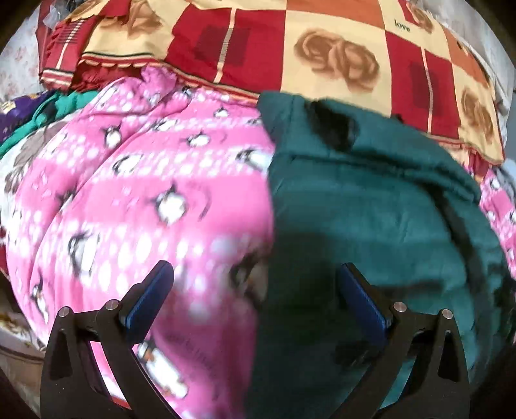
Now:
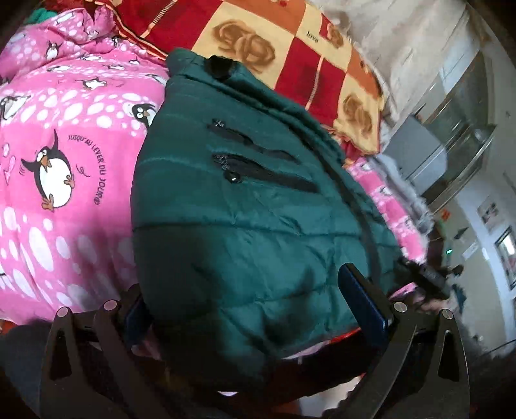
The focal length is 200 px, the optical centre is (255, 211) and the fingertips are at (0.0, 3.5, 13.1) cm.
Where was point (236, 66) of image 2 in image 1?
[355, 127]
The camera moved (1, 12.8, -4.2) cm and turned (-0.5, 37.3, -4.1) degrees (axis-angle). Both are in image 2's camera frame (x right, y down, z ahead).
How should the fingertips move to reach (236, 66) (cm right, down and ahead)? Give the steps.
In image 1: (355, 127)
Lens distortion: too large to triangulate
Depth by eye ≈ 22.9 cm
Right of the camera ≈ -2.7 cm
Down from the camera ≈ -20.7 cm
From the fingertips = (right, down, depth) - fingertips = (-2.7, -20.7, 22.9) - (0.0, 3.5, 13.1) = (-2.7, -24.2, 9.8) cm
If I closed now, would that point be between the fingertips? no
